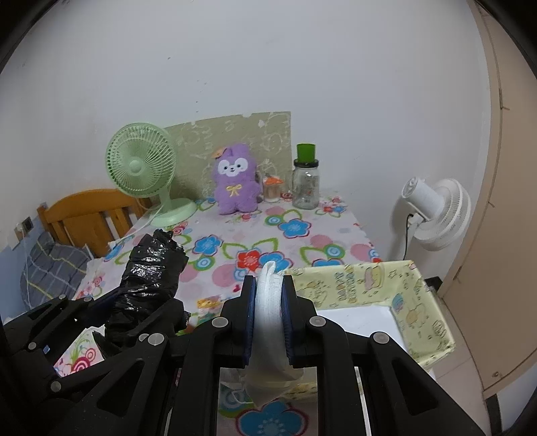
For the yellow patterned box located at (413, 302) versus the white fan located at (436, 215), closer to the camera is the yellow patterned box.
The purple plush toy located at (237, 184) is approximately 4.9 in in width.
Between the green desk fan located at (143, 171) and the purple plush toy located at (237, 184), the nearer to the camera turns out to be the green desk fan.
